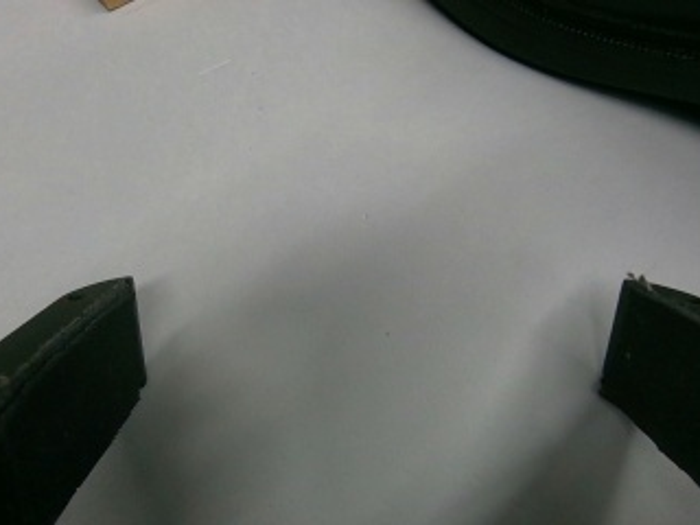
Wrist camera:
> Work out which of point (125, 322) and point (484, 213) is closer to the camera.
point (125, 322)
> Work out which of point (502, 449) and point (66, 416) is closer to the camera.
point (66, 416)
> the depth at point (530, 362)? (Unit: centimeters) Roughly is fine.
11 cm
